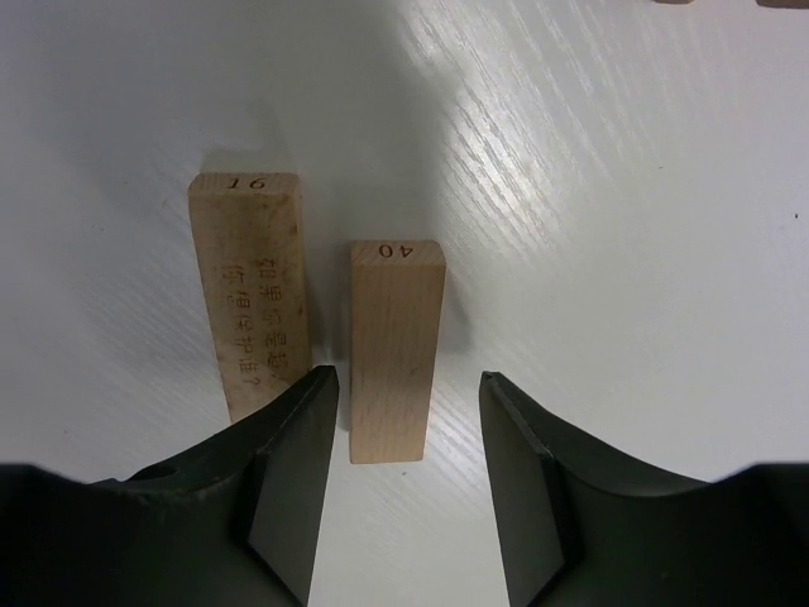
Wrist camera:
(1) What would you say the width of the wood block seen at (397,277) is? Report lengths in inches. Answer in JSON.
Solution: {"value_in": 0.9}
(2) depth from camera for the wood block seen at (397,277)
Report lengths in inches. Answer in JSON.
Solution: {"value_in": 5.0}
